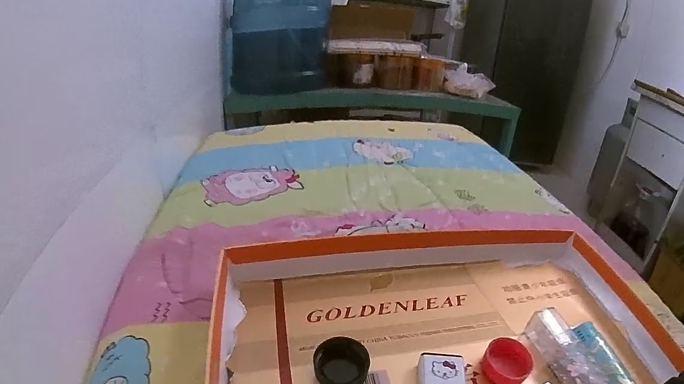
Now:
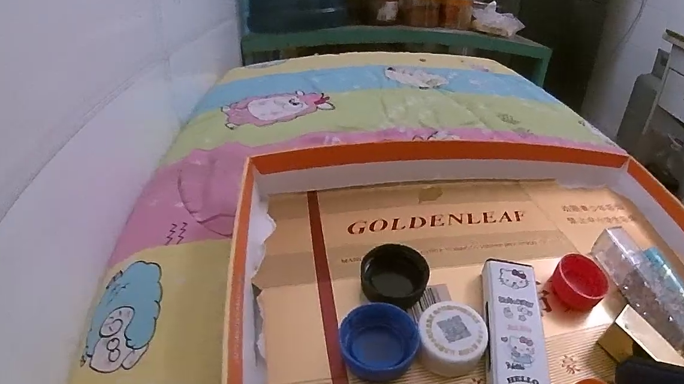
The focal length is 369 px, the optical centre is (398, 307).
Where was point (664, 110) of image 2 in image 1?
[632, 160]
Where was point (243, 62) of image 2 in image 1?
[224, 124]
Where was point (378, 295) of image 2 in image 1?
[327, 380]
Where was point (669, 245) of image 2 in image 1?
[608, 314]
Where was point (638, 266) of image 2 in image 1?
[564, 344]
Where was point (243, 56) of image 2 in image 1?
[225, 117]
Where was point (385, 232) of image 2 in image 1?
[339, 321]
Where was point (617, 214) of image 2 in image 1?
[558, 289]
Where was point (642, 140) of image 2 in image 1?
[611, 192]
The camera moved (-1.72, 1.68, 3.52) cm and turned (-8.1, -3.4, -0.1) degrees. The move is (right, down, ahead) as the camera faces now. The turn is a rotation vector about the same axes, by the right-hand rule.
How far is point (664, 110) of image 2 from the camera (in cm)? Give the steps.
Same point in image 1: (632, 160)
Lens distortion: too large to triangulate
Depth by eye ≈ 99.2 cm
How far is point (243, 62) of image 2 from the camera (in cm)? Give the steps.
Same point in image 1: (224, 124)
Lens distortion: too large to triangulate
Depth by eye ≈ 66.4 cm
